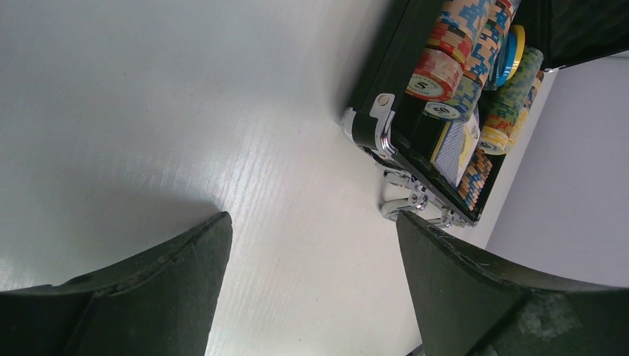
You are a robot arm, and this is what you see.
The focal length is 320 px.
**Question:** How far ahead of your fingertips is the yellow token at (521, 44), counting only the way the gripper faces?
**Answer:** 195 mm along the approach axis.

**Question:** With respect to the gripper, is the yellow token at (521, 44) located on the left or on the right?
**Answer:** Right.

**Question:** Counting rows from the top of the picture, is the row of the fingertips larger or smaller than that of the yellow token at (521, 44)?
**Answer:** The row number is larger for the fingertips.

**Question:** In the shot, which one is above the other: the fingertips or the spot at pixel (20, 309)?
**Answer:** The fingertips appear above the spot at pixel (20, 309) in the shot.

